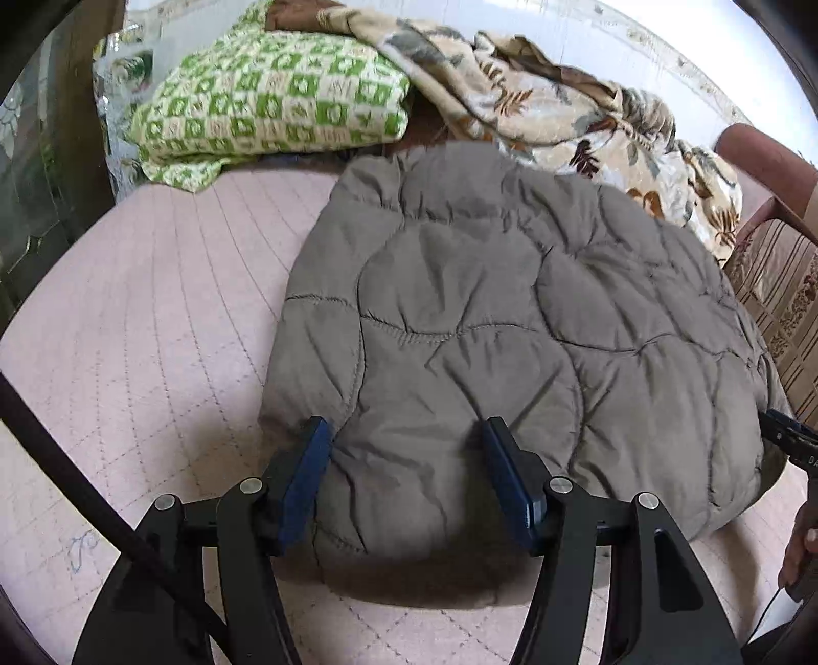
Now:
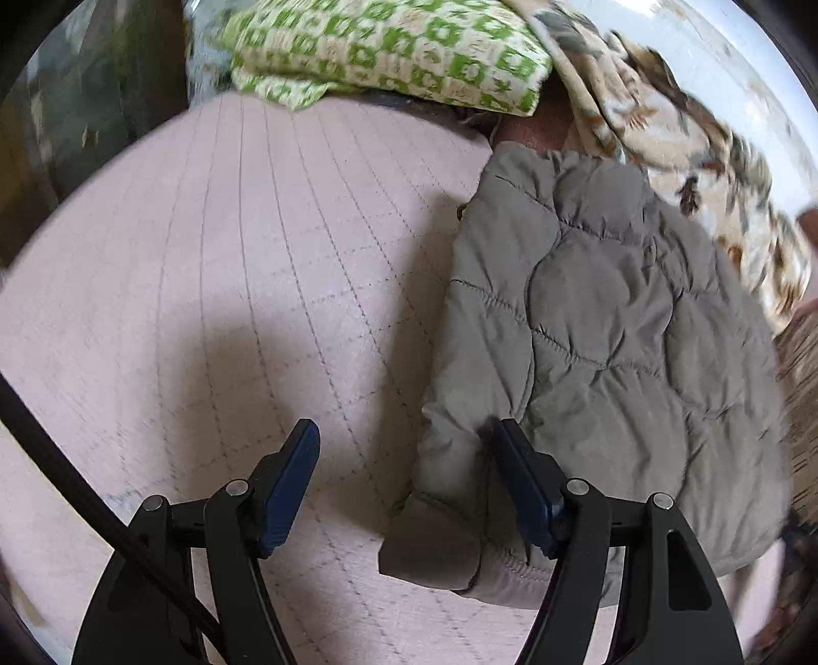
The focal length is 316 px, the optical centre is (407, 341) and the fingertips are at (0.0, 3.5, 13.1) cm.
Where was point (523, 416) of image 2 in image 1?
[356, 405]
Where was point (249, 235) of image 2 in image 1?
[160, 311]
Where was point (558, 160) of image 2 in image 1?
[402, 161]
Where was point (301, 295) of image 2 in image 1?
[199, 353]
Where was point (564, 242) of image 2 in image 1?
[402, 232]
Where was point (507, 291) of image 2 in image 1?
[337, 290]
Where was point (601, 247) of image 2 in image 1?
[449, 228]
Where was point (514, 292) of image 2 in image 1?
[343, 290]
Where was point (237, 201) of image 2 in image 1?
[150, 283]
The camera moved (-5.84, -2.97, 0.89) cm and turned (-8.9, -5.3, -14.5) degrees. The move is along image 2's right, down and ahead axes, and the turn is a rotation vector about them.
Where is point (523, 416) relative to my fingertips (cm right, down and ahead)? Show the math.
Match in image 1: (356, 405)
Lens distortion: small
Without the rotation = (356, 405) rotated by (8.9, 5.3, 14.5) degrees = (378, 344)
Parallax in x = 378 - 523 = -145 px
Pixels from centre = 378 - 407 = -29 px
Depth = (focal length * move right - pixels from centre * move ahead) / parallax = (316 * (-5.84) - (-29) * 0.89) / (-145) = (-1845.44 - (-25.81)) / (-145) = -1819.63 / (-145) = 12.5 cm
Right of the camera ~ 4.9 cm
Down from the camera ~ 3.2 cm
Offset = (right, down, depth) - fingertips = (4.9, 3.2, 12.5) - (0.0, 3.5, 13.1) = (4.9, -0.3, -0.6) cm
If I closed now, would that point be between the fingertips? maybe
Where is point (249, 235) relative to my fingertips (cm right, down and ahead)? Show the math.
Match in image 1: (160, 311)
Lens distortion: too large to triangulate
Depth ~ 21.4 cm
Right of the camera ~ -12.3 cm
Down from the camera ~ -8.3 cm
Offset = (right, down, depth) - fingertips = (-12.3, -8.3, 21.4) - (0.0, 3.5, 13.1) = (-12.3, -11.8, 8.3) cm
If I closed now, would that point be between the fingertips? no
